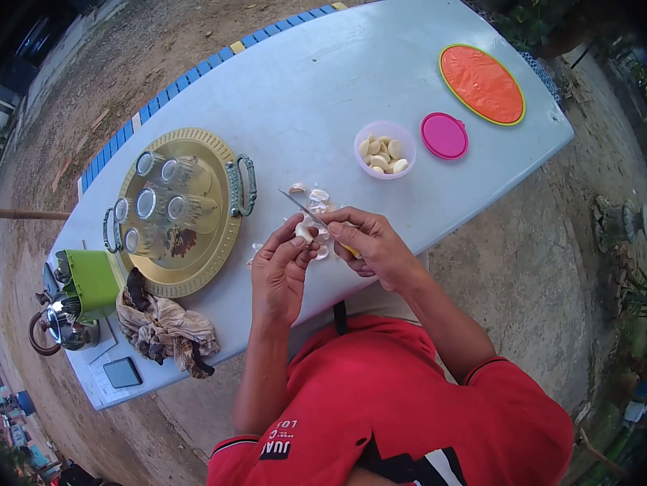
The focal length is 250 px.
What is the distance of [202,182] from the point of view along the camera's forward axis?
0.420m

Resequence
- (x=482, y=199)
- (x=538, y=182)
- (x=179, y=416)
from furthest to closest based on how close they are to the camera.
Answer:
(x=179, y=416)
(x=538, y=182)
(x=482, y=199)

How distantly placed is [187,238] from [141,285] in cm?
14.3

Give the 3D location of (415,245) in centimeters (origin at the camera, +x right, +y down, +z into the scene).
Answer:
(15.7, 0.4, 40.4)

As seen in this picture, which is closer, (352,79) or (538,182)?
(352,79)

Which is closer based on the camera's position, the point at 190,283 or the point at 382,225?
the point at 382,225

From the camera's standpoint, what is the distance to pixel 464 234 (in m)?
1.020

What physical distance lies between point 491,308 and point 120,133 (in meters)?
2.015

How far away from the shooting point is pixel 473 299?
0.999 metres

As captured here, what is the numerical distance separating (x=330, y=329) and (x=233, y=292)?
8.29 inches

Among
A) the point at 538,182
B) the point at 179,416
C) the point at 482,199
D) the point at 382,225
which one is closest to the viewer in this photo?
the point at 382,225

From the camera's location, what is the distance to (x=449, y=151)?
15.45 inches

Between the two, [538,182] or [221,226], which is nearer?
[221,226]

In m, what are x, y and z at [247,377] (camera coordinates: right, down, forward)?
(-0.111, 0.196, 0.313)

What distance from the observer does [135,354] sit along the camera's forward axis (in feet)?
1.452

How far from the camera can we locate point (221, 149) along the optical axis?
399 millimetres

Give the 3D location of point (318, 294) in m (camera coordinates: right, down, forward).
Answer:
(-0.008, 0.084, 0.406)

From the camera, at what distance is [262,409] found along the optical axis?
302 mm

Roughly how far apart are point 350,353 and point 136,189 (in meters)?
0.538

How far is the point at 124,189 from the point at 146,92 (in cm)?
146.3

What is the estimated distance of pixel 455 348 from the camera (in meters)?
0.302

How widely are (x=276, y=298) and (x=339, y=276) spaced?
13.8 centimetres

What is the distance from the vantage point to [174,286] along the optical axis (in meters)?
0.396
